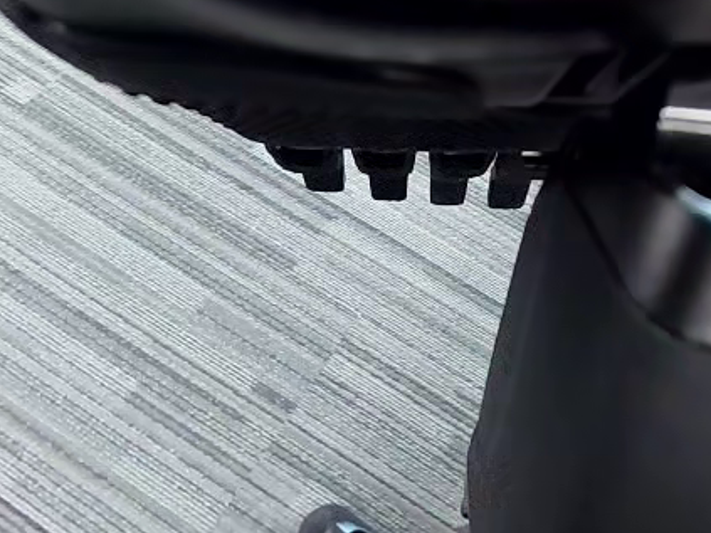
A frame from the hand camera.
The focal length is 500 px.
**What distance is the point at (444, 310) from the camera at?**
569 mm

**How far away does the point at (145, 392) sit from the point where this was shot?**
536 mm

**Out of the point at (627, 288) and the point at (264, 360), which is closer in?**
the point at (627, 288)

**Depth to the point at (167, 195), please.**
609 mm

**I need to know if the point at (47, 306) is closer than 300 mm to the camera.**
no

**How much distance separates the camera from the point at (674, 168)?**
47 mm

